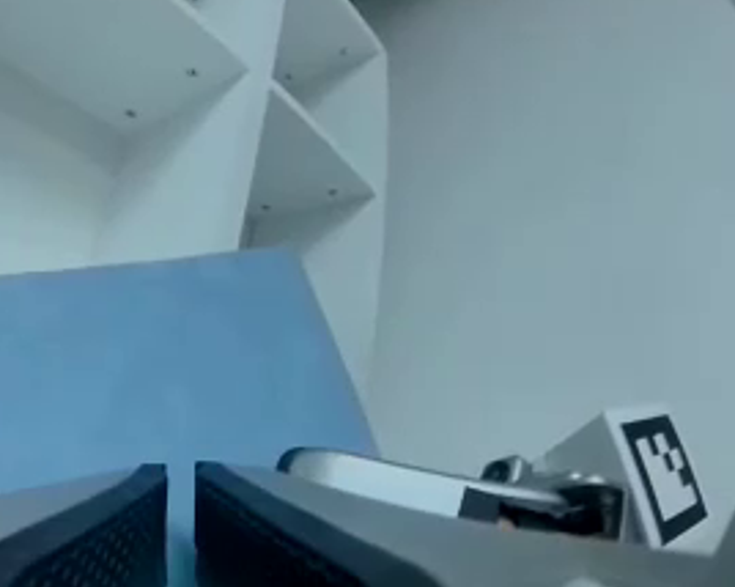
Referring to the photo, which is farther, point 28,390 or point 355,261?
point 355,261

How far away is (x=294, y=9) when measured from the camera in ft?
2.041

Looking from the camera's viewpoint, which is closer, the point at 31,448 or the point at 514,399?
the point at 31,448

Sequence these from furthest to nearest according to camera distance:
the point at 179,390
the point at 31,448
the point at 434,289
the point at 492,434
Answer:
the point at 434,289, the point at 492,434, the point at 179,390, the point at 31,448

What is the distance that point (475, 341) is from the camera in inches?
36.34

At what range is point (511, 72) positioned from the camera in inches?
41.19

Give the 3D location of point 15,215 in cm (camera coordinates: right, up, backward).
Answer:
(-39.4, 8.9, -35.1)

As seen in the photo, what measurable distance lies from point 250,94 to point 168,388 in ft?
1.167

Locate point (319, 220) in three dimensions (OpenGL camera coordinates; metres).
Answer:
(-0.073, 0.116, -0.668)

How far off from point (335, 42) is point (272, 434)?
0.746 m

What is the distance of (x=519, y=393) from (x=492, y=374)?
0.213ft

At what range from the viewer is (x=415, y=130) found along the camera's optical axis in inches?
44.24

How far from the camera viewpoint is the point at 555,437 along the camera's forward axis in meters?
0.813

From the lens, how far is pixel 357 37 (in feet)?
2.273

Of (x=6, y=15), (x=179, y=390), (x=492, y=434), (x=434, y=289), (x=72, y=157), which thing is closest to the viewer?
(x=179, y=390)

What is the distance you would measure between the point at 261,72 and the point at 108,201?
0.267 meters

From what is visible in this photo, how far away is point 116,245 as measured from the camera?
0.419m

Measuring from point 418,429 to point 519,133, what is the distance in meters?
0.703

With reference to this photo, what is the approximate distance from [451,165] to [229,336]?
98.5cm

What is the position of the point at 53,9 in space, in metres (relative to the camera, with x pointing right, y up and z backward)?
(-0.283, 0.291, -0.273)

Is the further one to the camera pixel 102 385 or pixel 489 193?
pixel 489 193

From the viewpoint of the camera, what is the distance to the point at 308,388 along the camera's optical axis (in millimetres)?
175

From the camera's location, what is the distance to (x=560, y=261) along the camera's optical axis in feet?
2.944
